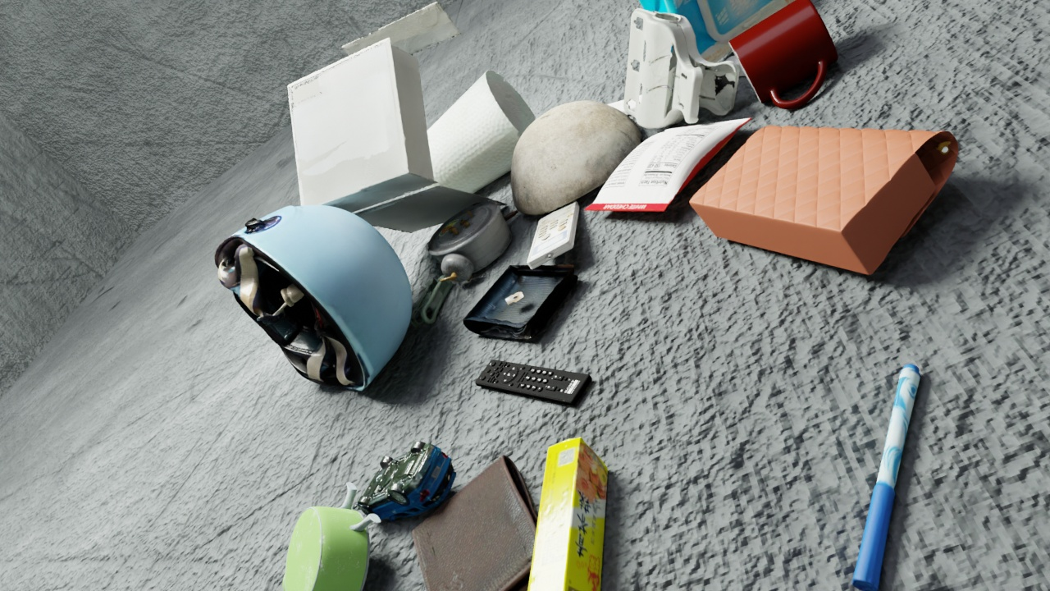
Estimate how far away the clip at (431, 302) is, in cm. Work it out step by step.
Edge pixels: (445, 275), (418, 326)
True span across the line of sight ~ 7.0 cm
Apparent span = sqrt((445 - 418)**2 + (326 - 275)**2) = 58 px
Focal length ~ 750 px
Depth = focal length * true span / apparent span = 750 * 7.0 / 58 = 90.5 cm
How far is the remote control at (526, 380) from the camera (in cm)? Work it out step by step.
Edge pixels: (479, 374), (584, 391)
True span across the line of sight ~ 9.5 cm
Apparent span = sqrt((584 - 479)**2 + (391 - 374)**2) = 106 px
Depth = focal length * true span / apparent span = 750 * 9.5 / 106 = 67.2 cm
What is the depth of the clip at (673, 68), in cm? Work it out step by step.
Edge pixels: (665, 12), (665, 128)
True span across the line of sight ~ 12.8 cm
Apparent span = 128 - 12 = 116 px
Depth = focal length * true span / apparent span = 750 * 12.8 / 116 = 82.8 cm
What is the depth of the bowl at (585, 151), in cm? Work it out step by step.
Edge pixels: (512, 198), (639, 127)
True span across the line of sight ~ 17.8 cm
Apparent span = sqrt((639 - 512)**2 + (198 - 127)**2) = 145 px
Depth = focal length * true span / apparent span = 750 * 17.8 / 145 = 92.1 cm
